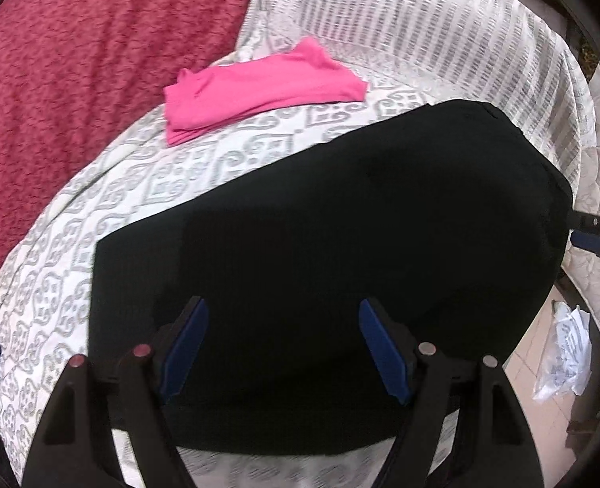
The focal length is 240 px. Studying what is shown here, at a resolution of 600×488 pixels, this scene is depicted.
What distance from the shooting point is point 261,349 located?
143 millimetres

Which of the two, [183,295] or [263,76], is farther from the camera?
[263,76]

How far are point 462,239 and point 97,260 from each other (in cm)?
34.9

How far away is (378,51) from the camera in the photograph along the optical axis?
0.280 meters

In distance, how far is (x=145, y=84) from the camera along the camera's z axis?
0.271 metres

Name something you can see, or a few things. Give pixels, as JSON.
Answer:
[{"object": "black pants", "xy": [332, 265]}, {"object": "patterned bedspread", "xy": [74, 246]}]

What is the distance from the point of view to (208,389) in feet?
0.437

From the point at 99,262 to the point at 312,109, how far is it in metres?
0.314

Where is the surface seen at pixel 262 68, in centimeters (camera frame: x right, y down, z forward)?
(-5.9, -29.4, 33.0)

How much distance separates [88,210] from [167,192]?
148 mm

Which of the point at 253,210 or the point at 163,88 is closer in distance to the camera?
the point at 253,210

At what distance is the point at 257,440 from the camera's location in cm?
11.5

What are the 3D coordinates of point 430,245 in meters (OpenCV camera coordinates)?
(0.104, 0.002, 0.175)

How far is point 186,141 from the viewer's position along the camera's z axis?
284 millimetres

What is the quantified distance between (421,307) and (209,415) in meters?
0.163

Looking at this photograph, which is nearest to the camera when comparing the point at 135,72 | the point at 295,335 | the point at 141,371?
the point at 141,371

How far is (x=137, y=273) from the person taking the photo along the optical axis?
0.181 m

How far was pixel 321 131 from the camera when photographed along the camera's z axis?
0.262m
